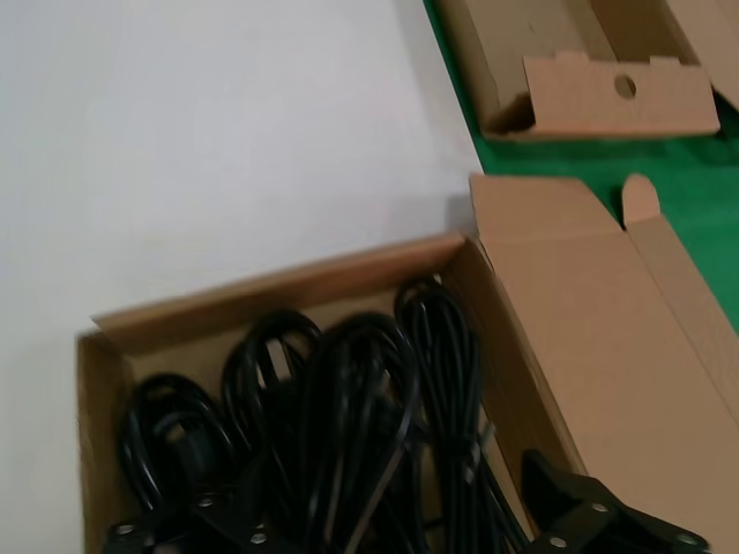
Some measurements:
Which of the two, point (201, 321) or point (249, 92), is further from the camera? point (249, 92)
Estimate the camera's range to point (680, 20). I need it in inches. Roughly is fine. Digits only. 15
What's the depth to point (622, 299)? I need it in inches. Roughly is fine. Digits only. 12
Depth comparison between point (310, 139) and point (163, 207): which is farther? point (310, 139)
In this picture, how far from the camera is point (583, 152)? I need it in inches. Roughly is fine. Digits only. 15
